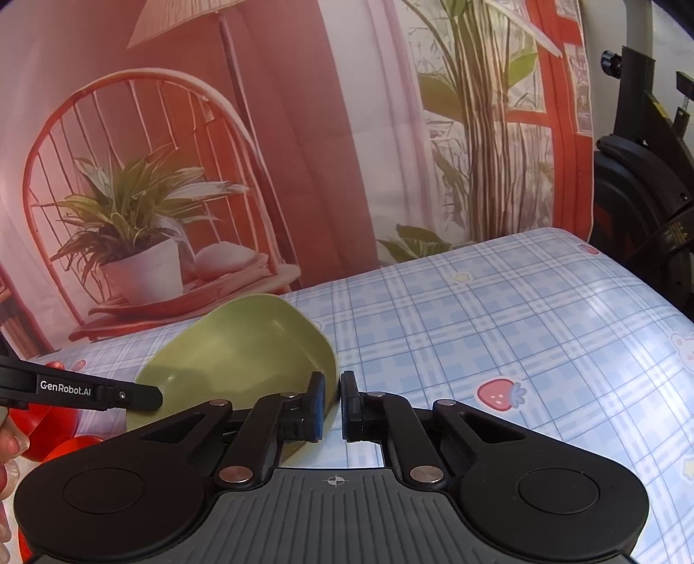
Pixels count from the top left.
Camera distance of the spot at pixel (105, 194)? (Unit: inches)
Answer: It's roughly 13.7 inches from the lens.
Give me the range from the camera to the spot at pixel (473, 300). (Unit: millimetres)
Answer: 251 millimetres, roughly.
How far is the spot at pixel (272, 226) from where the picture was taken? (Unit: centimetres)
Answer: It's 42.0 centimetres away.
